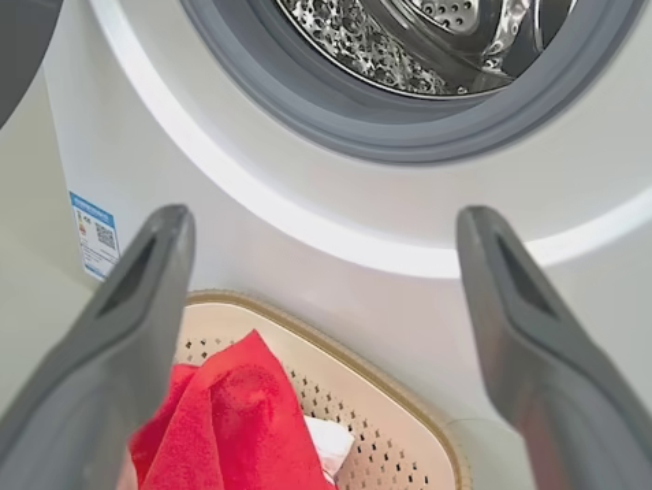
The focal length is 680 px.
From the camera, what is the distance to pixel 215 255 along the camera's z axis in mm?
531

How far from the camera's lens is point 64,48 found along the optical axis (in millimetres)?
499

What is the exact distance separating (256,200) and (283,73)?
95 mm

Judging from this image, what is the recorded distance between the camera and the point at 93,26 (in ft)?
1.53

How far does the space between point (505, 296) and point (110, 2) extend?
0.45m

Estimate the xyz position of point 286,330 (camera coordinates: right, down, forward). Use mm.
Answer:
(-30, 62, 510)

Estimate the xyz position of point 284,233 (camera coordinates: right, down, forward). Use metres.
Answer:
(-0.029, -0.009, 0.473)

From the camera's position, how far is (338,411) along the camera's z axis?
51.0 centimetres

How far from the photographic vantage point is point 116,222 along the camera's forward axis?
588 mm

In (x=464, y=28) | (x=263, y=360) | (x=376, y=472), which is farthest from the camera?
(x=464, y=28)

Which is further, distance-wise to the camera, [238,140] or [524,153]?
[238,140]

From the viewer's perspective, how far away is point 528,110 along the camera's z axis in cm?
34.3

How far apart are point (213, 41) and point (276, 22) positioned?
5.7 centimetres

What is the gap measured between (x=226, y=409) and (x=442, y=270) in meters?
0.15

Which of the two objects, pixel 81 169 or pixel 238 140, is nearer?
pixel 238 140

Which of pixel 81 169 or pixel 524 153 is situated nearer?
pixel 524 153

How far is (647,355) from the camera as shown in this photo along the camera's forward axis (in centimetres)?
37.2

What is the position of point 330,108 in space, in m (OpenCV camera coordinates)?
(0.002, -0.087, 0.424)

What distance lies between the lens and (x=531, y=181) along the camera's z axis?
36.9cm

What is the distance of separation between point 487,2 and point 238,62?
345 mm

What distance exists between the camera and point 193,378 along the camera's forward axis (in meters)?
0.40

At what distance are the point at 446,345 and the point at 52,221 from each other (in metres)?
0.51

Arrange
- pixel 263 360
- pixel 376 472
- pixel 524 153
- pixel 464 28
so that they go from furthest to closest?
pixel 464 28, pixel 376 472, pixel 263 360, pixel 524 153
